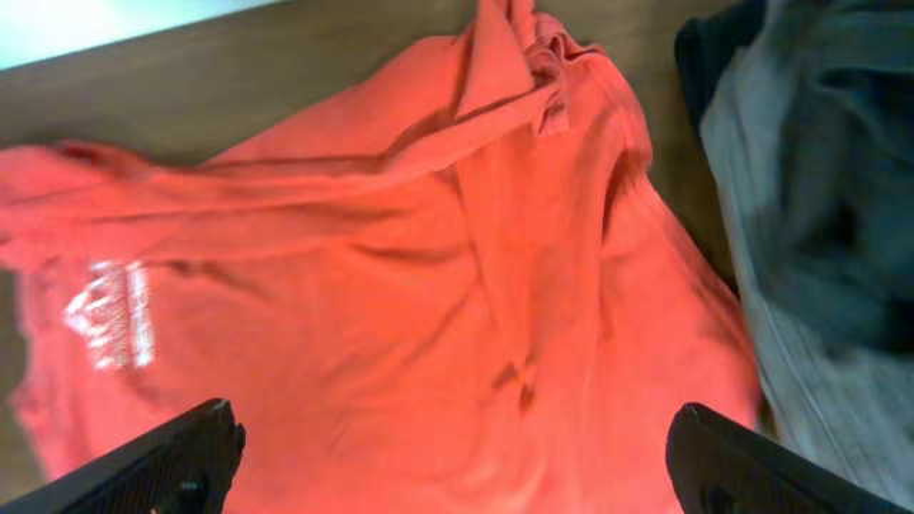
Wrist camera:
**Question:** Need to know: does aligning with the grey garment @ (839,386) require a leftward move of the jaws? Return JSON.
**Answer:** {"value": false}

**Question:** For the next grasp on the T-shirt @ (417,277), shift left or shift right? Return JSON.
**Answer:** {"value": "left"}

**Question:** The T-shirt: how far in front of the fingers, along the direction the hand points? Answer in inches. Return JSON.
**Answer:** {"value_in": 9.2}

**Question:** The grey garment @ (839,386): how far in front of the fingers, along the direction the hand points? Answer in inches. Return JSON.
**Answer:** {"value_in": 3.6}

